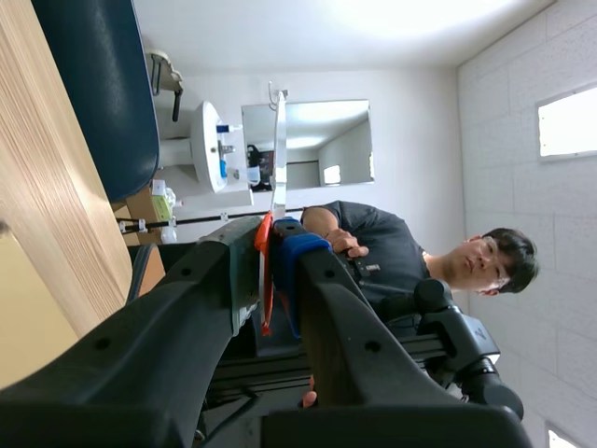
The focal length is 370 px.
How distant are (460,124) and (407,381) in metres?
3.076

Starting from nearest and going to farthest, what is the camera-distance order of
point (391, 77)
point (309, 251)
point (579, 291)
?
point (309, 251), point (579, 291), point (391, 77)

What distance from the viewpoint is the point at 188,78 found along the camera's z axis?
99.27 inches

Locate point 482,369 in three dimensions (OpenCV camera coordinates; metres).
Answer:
(0.407, 0.336, 0.823)

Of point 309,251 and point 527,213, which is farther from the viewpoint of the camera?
point 527,213

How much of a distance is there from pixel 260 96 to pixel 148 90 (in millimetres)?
2177

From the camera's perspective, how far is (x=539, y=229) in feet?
6.983

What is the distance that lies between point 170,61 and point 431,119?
188.3 centimetres

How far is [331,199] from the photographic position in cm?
275.1

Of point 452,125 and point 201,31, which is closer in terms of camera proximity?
point 201,31

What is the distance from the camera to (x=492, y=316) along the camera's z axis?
2.648 metres

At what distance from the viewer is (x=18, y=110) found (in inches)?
13.21

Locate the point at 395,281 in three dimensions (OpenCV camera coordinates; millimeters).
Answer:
(285, 185, 1133)

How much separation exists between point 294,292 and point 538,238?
247.7 centimetres

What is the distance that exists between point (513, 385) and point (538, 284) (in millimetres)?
808

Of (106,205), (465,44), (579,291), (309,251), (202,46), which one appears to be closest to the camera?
(309,251)

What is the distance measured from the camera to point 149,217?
1903mm

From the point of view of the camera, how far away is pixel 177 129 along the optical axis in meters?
2.528

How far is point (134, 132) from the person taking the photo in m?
0.537

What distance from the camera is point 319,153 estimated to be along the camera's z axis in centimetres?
293.2

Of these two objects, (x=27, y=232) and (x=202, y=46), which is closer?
(x=27, y=232)

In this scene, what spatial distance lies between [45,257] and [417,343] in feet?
2.625

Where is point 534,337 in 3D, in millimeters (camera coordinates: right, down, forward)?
(1439, 723, 2257)
